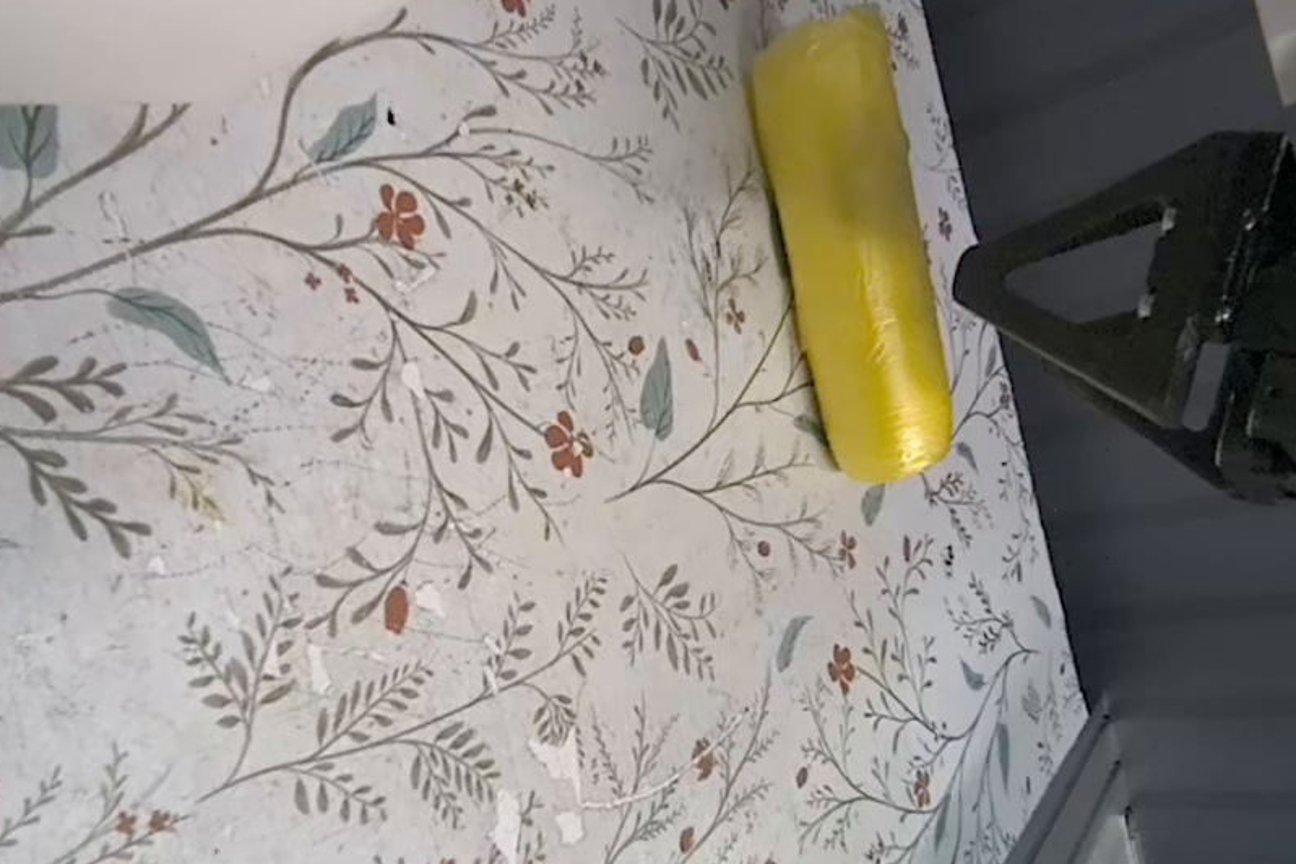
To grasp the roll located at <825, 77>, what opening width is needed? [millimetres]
Looks like 49 millimetres.

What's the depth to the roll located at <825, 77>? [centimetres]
38.7 centimetres or so.

